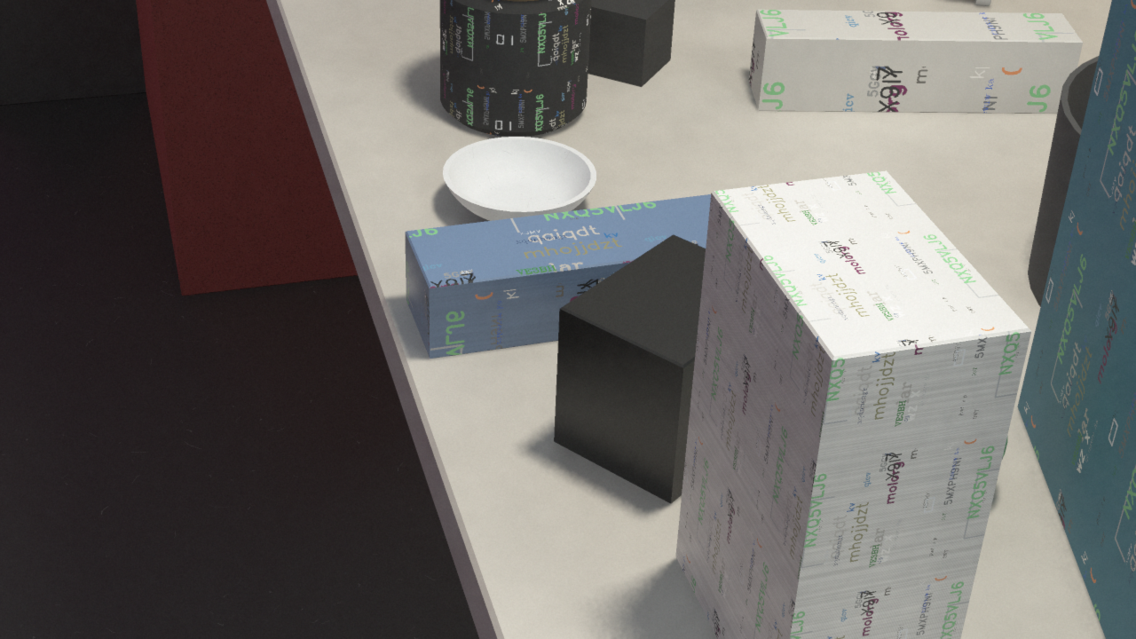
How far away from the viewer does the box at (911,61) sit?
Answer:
96.1 centimetres.
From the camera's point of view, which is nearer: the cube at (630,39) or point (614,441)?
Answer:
Point (614,441).
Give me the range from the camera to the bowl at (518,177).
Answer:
89.0 centimetres.
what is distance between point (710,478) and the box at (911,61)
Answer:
43.4 centimetres.
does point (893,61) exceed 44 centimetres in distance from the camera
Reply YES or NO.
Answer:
YES.
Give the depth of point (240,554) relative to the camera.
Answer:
197.7 centimetres.
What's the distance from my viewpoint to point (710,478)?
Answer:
60.5 centimetres.
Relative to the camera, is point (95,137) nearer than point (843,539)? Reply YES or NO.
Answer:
NO.
